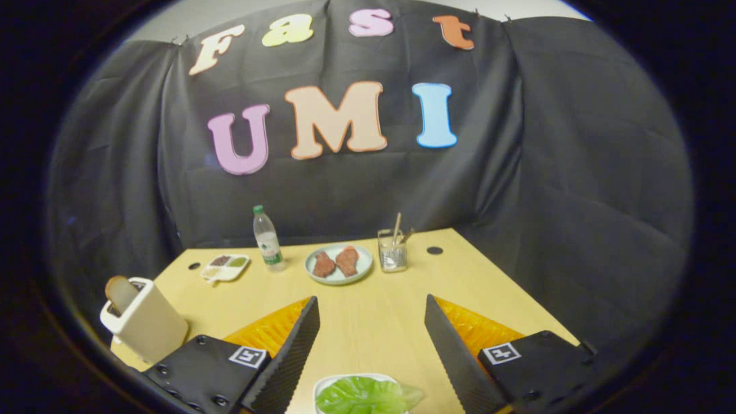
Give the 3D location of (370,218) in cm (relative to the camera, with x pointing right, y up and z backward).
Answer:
(0.8, -5.4, -94.6)

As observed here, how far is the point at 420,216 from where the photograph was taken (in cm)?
93.1

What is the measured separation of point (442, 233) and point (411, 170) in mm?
333

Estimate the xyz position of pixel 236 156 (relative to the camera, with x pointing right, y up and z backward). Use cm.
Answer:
(-56.0, 25.0, -80.7)

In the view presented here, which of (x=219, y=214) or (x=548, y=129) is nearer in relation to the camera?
(x=548, y=129)

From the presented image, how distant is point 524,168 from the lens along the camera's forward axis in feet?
2.644

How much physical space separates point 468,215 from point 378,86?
742 mm

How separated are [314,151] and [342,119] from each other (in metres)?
0.182

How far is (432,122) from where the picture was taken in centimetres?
81.3

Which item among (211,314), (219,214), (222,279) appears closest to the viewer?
(211,314)

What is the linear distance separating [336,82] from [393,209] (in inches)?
25.69

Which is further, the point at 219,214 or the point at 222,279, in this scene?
the point at 219,214

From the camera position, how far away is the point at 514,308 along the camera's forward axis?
40.0 centimetres

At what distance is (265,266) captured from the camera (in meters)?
0.655

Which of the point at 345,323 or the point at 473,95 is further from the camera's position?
the point at 473,95

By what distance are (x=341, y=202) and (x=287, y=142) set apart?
36.3cm

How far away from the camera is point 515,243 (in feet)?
2.940

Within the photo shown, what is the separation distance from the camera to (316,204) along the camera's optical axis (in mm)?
911

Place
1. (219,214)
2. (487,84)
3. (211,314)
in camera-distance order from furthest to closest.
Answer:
(219,214) → (487,84) → (211,314)

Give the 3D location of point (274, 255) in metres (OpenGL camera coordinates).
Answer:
(-0.298, -0.172, -0.642)

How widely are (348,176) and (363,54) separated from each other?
2.013 feet

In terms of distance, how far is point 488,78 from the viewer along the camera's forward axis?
0.711 m

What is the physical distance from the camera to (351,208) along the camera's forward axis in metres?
0.927
